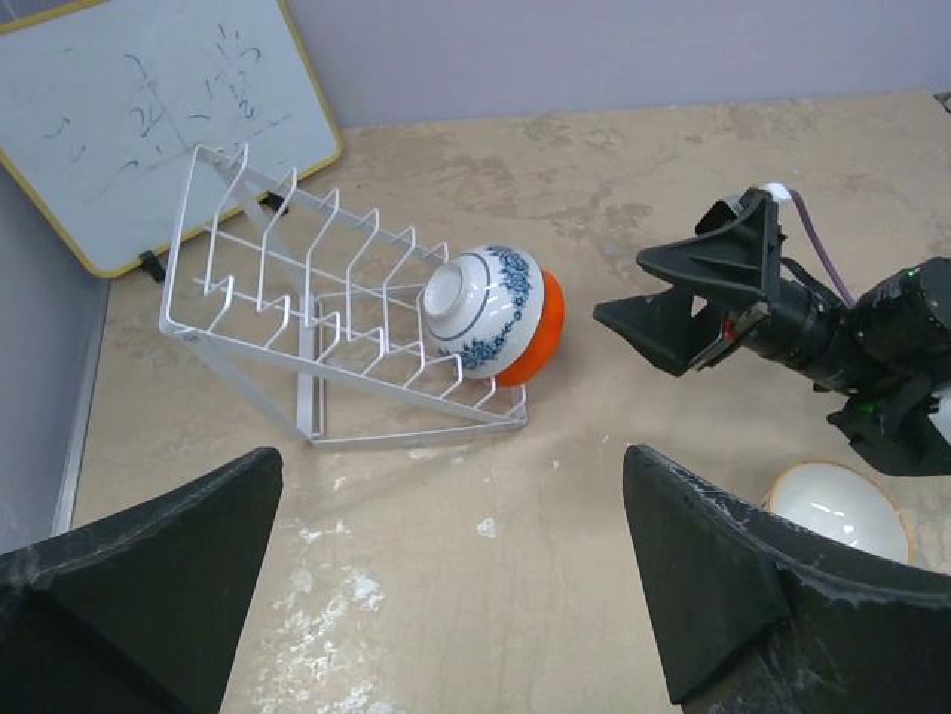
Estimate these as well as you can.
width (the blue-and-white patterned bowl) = 100 mm
